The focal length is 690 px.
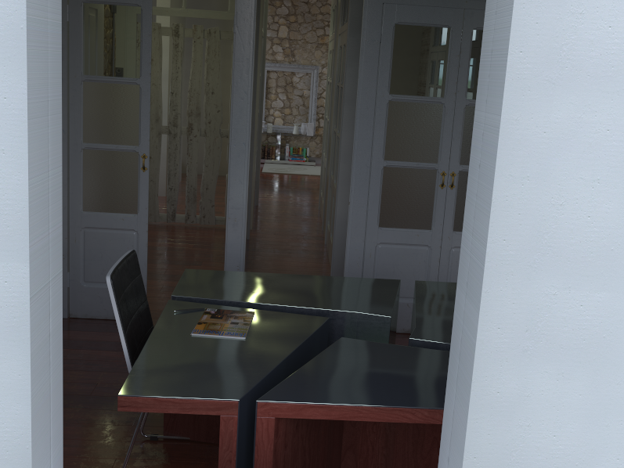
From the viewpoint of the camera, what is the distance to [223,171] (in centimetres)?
1091

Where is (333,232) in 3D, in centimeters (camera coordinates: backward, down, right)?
(-588, -2, 19)

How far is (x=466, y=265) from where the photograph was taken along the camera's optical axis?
5.30ft

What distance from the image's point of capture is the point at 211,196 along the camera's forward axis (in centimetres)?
743

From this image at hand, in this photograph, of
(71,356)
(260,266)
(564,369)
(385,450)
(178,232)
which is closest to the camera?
(564,369)

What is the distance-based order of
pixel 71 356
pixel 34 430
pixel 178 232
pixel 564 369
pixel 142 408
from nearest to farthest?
1. pixel 34 430
2. pixel 564 369
3. pixel 142 408
4. pixel 71 356
5. pixel 178 232

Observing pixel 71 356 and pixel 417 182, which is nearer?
pixel 71 356

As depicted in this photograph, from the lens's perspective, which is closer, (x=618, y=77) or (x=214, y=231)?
(x=618, y=77)

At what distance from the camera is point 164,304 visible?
5.07 m

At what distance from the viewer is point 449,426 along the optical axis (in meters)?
1.71

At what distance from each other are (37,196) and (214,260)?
4.83m

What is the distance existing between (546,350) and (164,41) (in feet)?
25.2

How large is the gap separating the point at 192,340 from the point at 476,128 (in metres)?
1.61

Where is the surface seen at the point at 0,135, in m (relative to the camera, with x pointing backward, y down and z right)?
(-1.58, -0.23, -0.71)

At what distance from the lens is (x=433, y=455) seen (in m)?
2.88

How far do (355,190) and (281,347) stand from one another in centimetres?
196

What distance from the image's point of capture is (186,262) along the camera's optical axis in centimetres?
614

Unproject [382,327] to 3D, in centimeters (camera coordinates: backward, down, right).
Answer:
(-320, 43, 32)

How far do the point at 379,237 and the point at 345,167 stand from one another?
1232 millimetres

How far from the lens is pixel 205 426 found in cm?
328

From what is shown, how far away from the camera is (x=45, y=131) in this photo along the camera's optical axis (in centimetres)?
148

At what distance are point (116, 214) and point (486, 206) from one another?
11.5 ft

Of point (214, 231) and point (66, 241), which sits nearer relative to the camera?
point (66, 241)
